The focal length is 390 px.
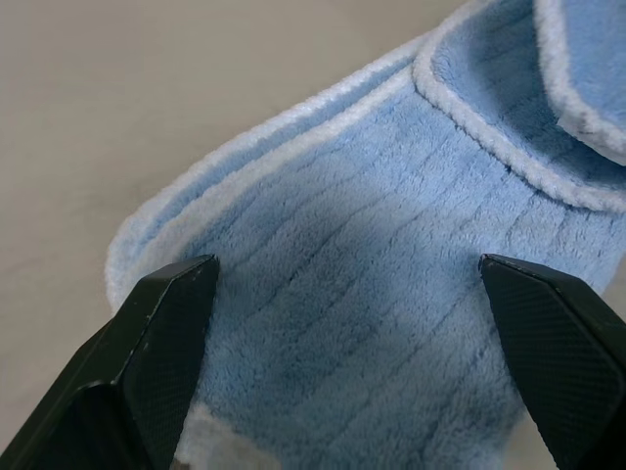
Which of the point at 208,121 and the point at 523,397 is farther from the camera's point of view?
the point at 208,121

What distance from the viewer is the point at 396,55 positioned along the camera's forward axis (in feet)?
0.52

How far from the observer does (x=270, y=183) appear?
0.11 m

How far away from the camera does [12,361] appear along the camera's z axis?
99 mm

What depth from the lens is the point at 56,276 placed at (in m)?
0.11

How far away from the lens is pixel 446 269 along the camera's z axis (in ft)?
0.34

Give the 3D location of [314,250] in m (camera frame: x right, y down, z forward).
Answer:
(0.000, 0.004, 0.104)

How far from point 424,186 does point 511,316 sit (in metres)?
0.05

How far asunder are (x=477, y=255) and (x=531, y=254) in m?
0.02

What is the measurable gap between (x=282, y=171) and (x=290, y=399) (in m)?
0.06

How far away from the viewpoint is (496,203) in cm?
11.7

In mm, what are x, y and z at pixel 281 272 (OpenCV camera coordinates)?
(-8, 9, 101)

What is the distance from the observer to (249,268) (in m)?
0.10

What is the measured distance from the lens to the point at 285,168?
0.12m

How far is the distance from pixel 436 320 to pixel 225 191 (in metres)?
0.07

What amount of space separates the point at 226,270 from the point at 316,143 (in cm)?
5.1

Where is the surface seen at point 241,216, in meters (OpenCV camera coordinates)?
(-0.020, -0.005, 0.108)

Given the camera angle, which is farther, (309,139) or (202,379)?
(309,139)

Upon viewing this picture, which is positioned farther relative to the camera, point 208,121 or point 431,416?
point 208,121

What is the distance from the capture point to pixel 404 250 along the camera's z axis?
10.6 centimetres

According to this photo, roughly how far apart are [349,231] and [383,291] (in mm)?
19
